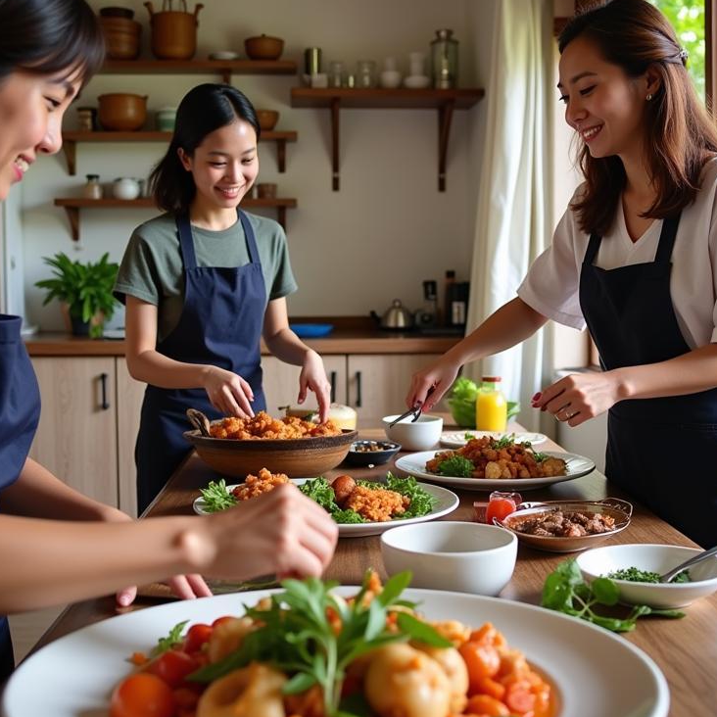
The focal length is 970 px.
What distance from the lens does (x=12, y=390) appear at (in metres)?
1.15

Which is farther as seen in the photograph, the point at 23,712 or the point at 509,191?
the point at 509,191

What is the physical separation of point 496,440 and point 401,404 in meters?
2.68

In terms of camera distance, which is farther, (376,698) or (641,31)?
(641,31)

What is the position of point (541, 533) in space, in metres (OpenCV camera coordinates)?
(0.25, 0.24, 1.34)

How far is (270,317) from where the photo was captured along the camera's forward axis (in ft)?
9.41

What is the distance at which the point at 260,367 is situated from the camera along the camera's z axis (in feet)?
9.05

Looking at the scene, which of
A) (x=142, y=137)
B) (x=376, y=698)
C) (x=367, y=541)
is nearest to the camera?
(x=376, y=698)

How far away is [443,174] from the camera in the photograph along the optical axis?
5190 mm

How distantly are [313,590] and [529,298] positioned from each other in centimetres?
155

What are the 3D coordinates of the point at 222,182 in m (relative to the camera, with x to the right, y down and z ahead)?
(-0.35, -0.46, 2.52)

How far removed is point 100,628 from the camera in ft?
3.12

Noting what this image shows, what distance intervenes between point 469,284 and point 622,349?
289 cm

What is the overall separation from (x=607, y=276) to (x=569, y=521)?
0.70m

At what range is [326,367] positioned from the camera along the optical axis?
14.9ft

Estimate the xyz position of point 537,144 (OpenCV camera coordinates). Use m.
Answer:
(0.73, -0.88, 4.04)

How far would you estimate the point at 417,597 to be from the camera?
102 cm

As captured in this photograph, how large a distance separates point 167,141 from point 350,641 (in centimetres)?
448

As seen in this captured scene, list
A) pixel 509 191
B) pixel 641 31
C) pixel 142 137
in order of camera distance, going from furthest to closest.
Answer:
pixel 142 137, pixel 509 191, pixel 641 31

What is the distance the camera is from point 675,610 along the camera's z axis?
109 cm

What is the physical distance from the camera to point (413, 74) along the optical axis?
4895 millimetres

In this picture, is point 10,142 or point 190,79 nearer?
point 10,142

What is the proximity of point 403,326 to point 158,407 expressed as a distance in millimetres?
2560
